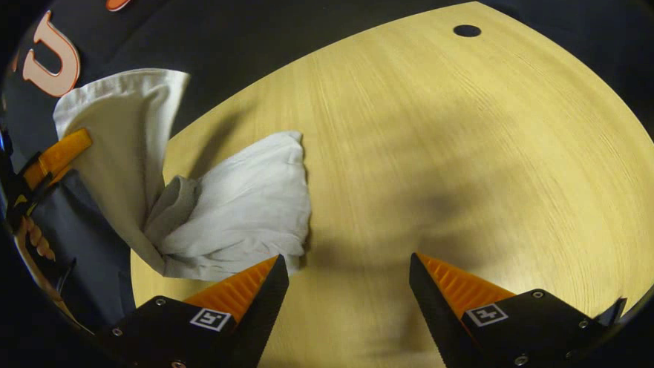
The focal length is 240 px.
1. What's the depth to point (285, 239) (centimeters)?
25
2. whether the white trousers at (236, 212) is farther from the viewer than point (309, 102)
No.
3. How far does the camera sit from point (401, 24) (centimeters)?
38
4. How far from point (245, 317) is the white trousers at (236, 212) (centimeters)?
22
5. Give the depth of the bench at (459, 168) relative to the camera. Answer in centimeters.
23
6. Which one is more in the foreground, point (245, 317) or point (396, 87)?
point (245, 317)
